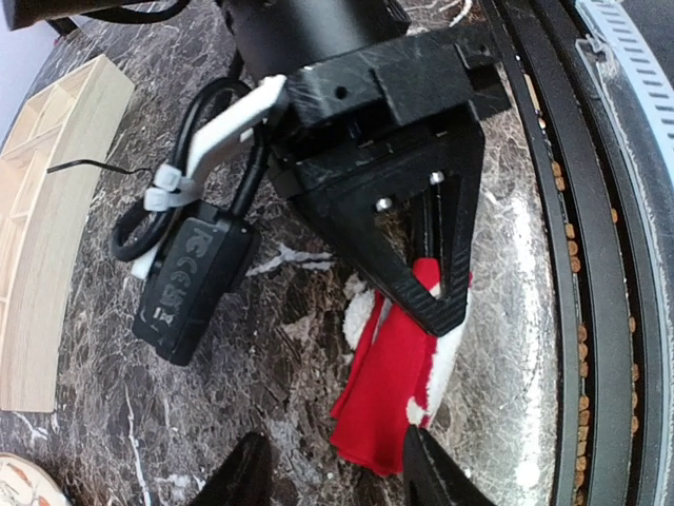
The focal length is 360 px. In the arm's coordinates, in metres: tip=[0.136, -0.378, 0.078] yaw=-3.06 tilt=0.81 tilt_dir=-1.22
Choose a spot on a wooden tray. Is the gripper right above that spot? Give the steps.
Wooden tray: at (68, 121)
Spot straight below the gripper: (365, 425)
Gap right in the image ≈ -0.224 m
Gap up in the image ≈ 0.203 m
Image right, in the arm's axes = (cos(yaw), sin(yaw)) = (cos(-3.06), sin(-3.06)) = (-0.997, -0.082)
Image up, in the arm's axes = (-sin(yaw), cos(yaw)) = (0.082, -0.997)
Move = gap right × image right + gap up × image up = -0.224 × (-0.997, -0.082) + 0.203 × (0.082, -0.997) = (0.240, -0.184) m
New position = tip + move = (0.136, -0.378) + (0.240, -0.184) = (0.376, -0.562) m
Distance to move = √(0.240² + (-0.184)²) = 0.302 m
Lined up (within 0.02 m)? 0.302 ≥ 0.02, so no
